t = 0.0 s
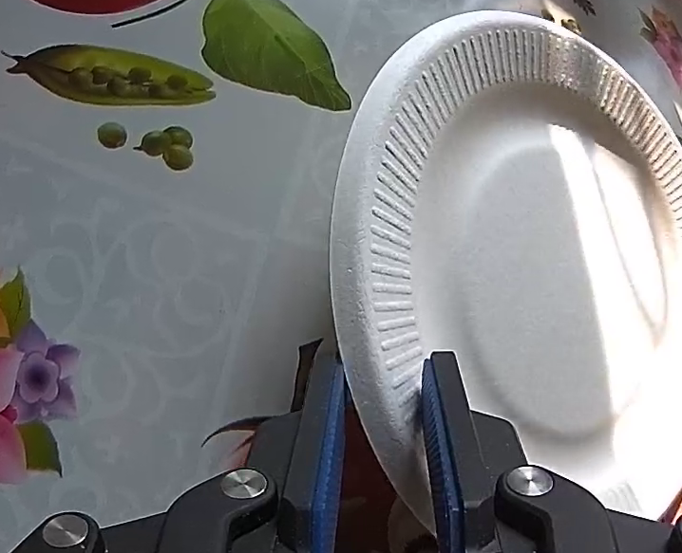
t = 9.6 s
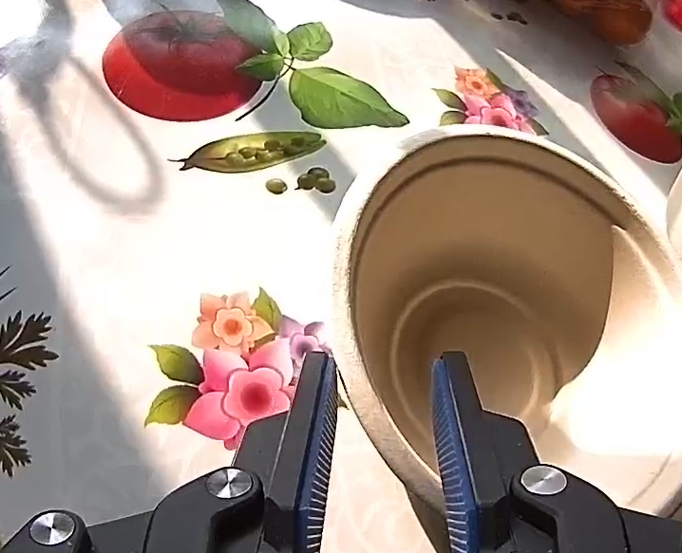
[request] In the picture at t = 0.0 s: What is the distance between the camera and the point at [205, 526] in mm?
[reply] approx. 70 mm
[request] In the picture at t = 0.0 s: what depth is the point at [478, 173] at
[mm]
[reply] approx. 159 mm
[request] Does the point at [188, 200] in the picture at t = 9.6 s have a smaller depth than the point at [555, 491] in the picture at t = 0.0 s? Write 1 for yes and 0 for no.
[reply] 0
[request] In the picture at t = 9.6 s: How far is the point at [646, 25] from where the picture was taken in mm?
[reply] approx. 310 mm
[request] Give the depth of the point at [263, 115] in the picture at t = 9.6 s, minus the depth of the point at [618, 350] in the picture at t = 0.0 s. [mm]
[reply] 51 mm
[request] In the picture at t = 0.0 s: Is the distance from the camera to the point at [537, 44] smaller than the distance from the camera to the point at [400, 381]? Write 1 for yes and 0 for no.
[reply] 0
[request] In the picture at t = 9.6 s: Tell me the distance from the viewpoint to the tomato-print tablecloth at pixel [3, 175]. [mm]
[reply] approx. 182 mm
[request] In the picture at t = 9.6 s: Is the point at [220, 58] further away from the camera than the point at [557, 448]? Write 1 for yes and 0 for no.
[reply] 1
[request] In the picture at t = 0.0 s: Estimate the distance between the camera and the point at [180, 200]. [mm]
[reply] approx. 142 mm
